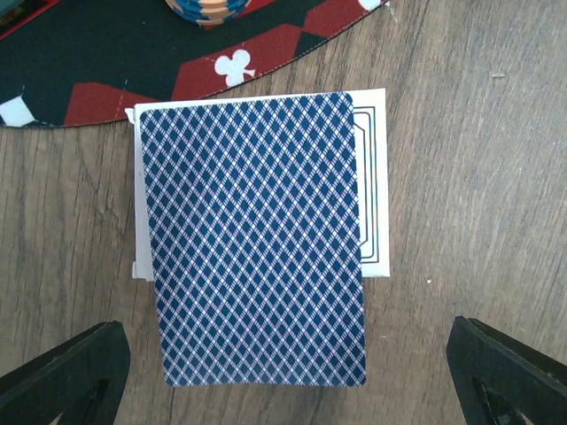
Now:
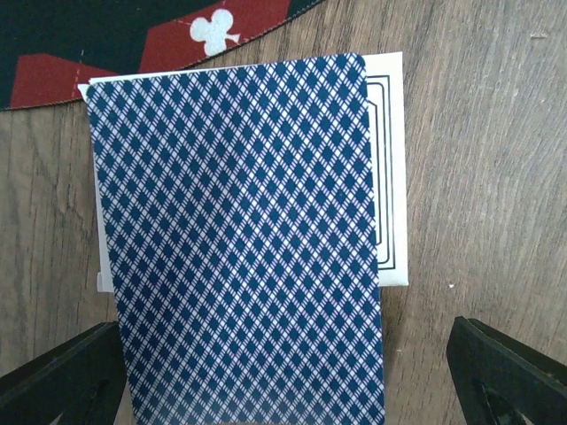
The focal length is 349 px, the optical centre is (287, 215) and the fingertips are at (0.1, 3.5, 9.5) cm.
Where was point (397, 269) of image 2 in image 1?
[380, 263]
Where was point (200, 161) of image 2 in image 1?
[225, 171]
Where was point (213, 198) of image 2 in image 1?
[234, 200]
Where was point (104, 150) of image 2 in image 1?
[151, 161]
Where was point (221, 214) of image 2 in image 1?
[240, 213]
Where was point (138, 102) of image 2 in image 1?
[179, 125]
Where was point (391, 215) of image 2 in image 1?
[375, 216]
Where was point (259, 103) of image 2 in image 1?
[271, 127]
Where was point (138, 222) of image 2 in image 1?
[175, 218]
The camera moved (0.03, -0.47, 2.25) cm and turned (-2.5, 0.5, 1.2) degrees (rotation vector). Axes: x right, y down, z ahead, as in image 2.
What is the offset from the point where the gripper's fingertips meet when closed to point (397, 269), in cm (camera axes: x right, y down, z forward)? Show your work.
Match in image 1: (380, 263)
Lens distortion: small
Corrected for the turn = (380, 263) rotated by (2.5, -0.5, -1.2) degrees = (377, 246)
Disparity in y = 246 - 269 = -23 px
Pixels from centre = 246 - 215 = 31 px
Depth = (focal length * move down - pixels from centre * move ahead) / disparity = (349 * (-0.47) - 31 * 2.25) / (-23) = (-164.03 - 69.75) / (-23) = -233.78 / (-23) = 10.2 cm
Right of the camera = (x - centre x) * depth / focal length = (397 - 287) * 10.2 / 349 = 3.2 cm
Down from the camera = (y - centre y) * depth / focal length = (269 - 215) * 10.2 / 349 = 1.6 cm
From the fingertips = (right, down, depth) - fingertips = (3.2, 1.6, 10.2) - (0.1, 3.5, 9.5) = (3.1, -1.9, 0.7) cm
Between the fingers? maybe
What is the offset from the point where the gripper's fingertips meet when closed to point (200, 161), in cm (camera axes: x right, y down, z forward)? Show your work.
Match in image 1: (225, 171)
Lens distortion: small
Corrected for the turn = (225, 171) rotated by (2.5, -0.5, -1.2) degrees = (220, 157)
Disparity in x = 220 - 200 = 20 px
Pixels from centre = 220 - 287 = -67 px
Depth = (focal length * move right - pixels from centre * move ahead) / disparity = (349 * 0.03 - (-67) * 2.25) / 20 = (10.47 - (-150.75)) / 20 = 161.22 / 20 = 8.1 cm
Right of the camera = (x - centre x) * depth / focal length = (200 - 287) * 8.1 / 349 = -2.0 cm
Down from the camera = (y - centre y) * depth / focal length = (161 - 215) * 8.1 / 349 = -1.3 cm
From the fingertips = (right, down, depth) - fingertips = (-2.0, -1.3, 8.1) - (0.1, 3.5, 9.5) = (-2.1, -4.8, -1.4) cm
Between the fingers? no
